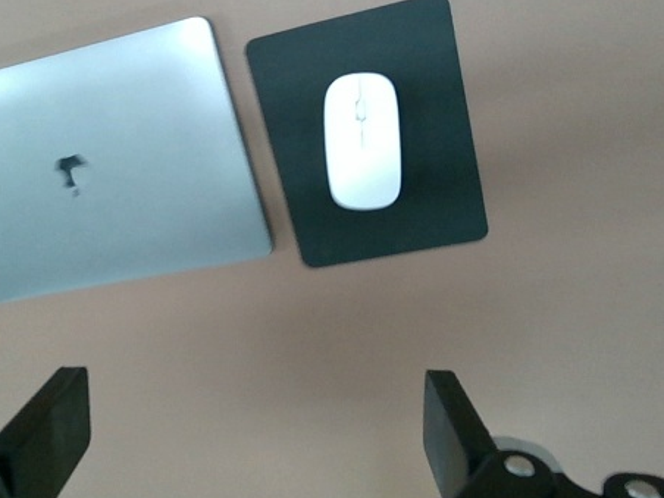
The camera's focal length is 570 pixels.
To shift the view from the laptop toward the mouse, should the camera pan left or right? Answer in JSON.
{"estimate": "right"}
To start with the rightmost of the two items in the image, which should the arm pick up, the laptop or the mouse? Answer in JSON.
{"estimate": "the mouse"}
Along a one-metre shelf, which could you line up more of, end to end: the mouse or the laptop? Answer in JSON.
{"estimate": "the mouse"}
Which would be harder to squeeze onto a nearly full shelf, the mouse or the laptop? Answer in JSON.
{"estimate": "the laptop"}
